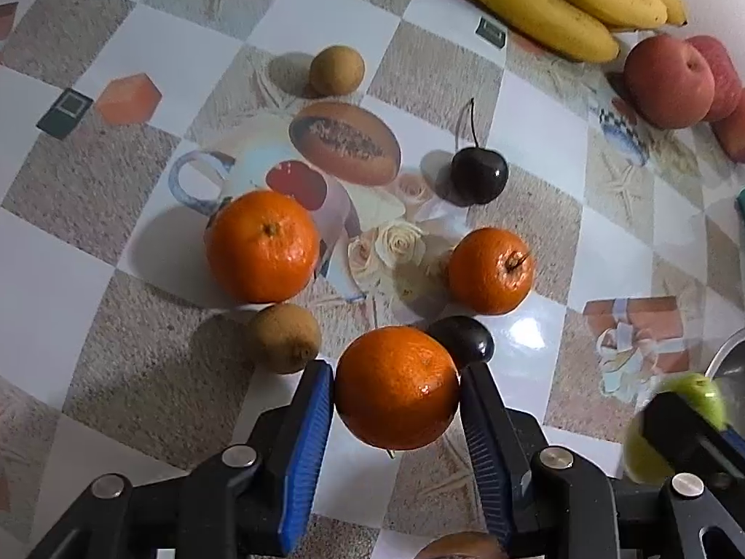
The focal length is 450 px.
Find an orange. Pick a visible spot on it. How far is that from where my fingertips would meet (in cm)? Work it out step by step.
Where the fingertips would meet: pixel (390, 370), depth ≈ 13.1 cm
Orange: pixel (397, 387), depth ≈ 11.0 cm
Ahead = object depth - fingertip depth = 11.0 - 13.1 = -2.1 cm
Right of the fingertips ≈ 0.2 cm
Down from the fingertips ≈ -0.1 cm
Distance = sqrt(ahead^2 + right^2 + down^2) = sqrt((-2.1)^2 + 0.2^2 + (-0.1)^2) = 2.1 cm
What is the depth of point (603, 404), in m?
0.21
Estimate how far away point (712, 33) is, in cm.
32.0
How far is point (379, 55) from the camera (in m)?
0.22
